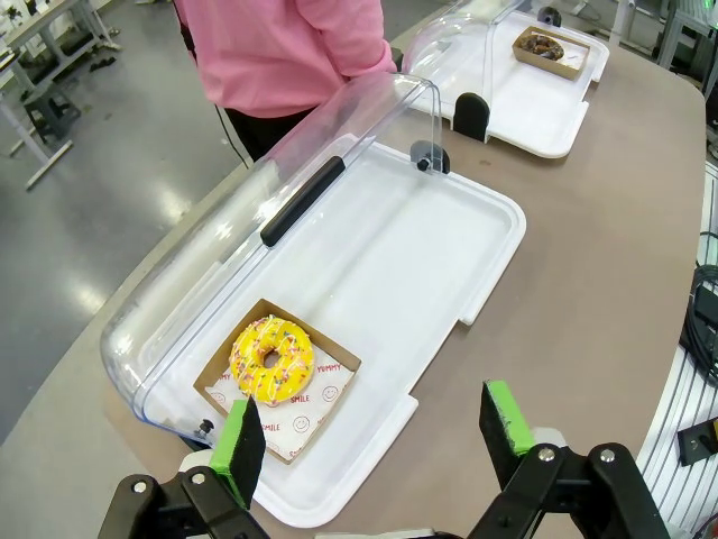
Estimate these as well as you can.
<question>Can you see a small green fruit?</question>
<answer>No</answer>
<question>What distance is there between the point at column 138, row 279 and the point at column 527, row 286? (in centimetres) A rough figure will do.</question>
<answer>168 centimeters</answer>
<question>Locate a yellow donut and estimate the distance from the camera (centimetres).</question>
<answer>column 270, row 361, 42 centimeters</answer>
